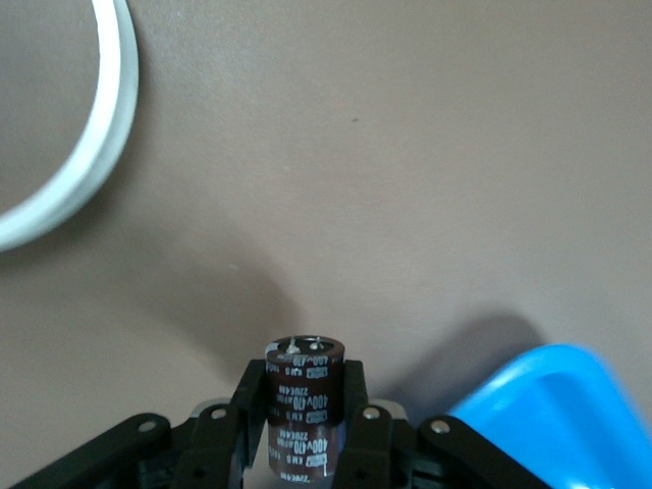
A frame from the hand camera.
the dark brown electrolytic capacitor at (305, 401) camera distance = 0.13m
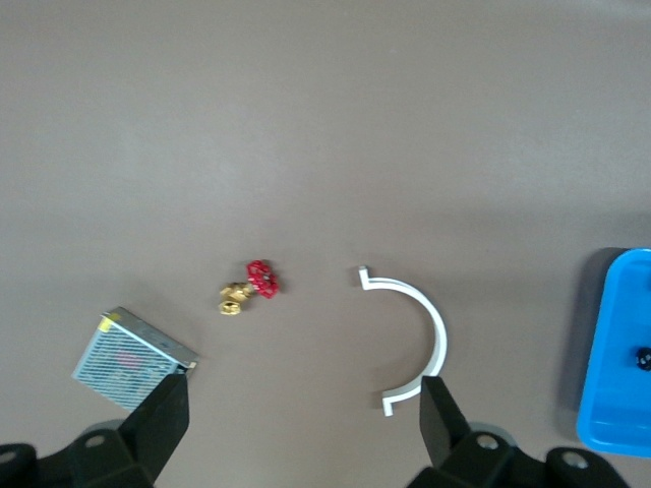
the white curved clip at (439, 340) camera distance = 0.49m
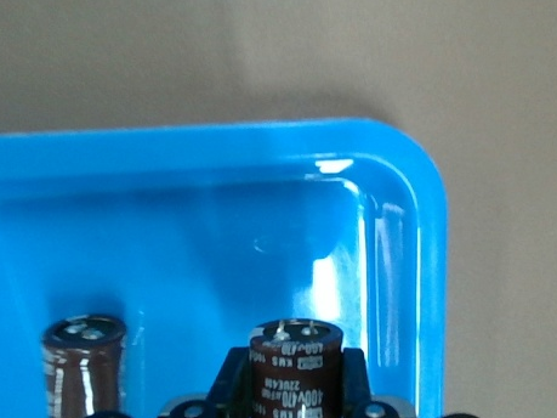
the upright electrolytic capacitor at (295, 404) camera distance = 0.13m
